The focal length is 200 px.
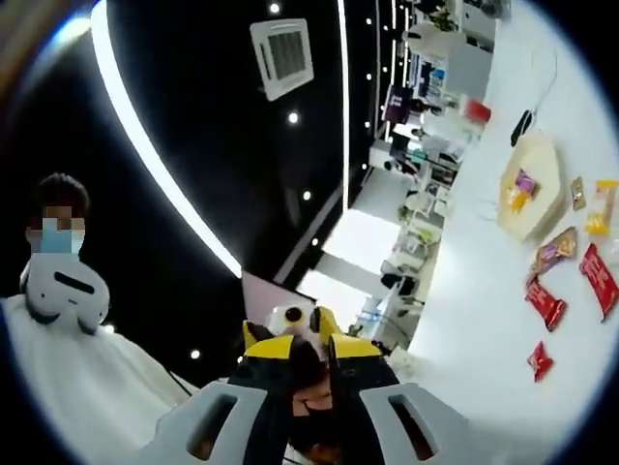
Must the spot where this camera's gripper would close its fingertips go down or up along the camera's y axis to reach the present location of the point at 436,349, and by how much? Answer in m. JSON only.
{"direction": "down", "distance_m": 0.223}

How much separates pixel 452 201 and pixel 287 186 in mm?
2698

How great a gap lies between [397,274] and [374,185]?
4073 mm

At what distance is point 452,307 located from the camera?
1.437 feet

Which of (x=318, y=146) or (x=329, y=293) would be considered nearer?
(x=318, y=146)

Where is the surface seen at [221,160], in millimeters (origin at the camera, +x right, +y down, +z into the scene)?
(-1003, -869, 1943)

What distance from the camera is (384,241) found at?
5095 millimetres

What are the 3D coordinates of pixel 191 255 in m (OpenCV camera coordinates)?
(-1.514, 0.182, 2.210)

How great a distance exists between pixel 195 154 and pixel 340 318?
13.972 feet

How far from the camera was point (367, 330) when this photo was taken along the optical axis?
7.400ft

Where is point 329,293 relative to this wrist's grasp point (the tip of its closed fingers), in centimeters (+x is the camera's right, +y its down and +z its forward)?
(37.2, 121.8, 473.0)

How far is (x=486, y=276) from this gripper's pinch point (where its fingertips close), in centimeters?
40.1

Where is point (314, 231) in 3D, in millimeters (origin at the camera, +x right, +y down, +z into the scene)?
(30, -214, 4672)

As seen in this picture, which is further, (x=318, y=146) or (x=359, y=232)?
(x=359, y=232)

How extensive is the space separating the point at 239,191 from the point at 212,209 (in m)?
0.434

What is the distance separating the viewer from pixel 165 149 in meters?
1.329

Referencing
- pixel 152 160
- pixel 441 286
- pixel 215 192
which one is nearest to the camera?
pixel 441 286

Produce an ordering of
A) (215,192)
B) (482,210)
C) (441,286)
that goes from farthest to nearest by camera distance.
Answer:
(215,192), (441,286), (482,210)

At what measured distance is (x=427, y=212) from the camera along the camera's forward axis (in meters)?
3.218

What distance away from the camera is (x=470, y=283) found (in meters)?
0.386

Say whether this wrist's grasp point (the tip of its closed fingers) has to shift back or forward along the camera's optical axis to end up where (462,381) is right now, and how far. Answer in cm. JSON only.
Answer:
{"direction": "forward", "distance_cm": 9.0}

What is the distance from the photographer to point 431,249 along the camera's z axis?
382.7 cm

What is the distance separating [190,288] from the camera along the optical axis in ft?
7.671

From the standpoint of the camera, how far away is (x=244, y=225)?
108.01 inches

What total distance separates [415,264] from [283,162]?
3.403m

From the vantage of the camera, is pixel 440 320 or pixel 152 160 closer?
pixel 440 320

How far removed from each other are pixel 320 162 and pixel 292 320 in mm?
3816
